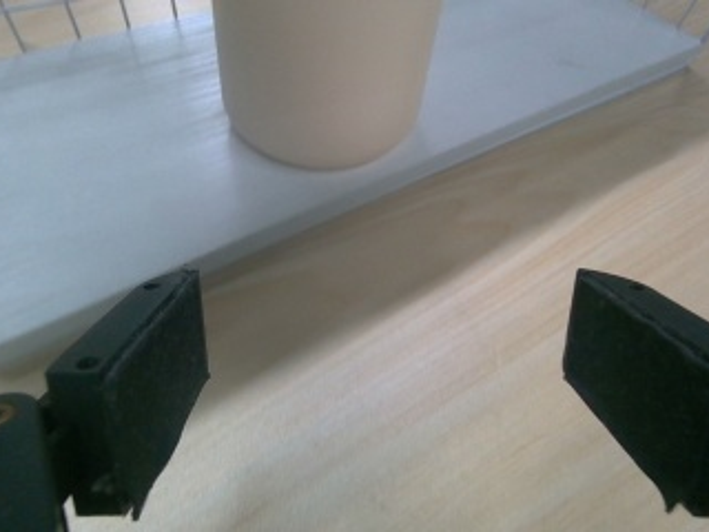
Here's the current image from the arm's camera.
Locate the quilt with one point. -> I can't spot any quilt.
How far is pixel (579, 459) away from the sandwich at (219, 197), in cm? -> I don't see the sandwich anywhere in the frame.
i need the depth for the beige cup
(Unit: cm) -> 16.4 cm
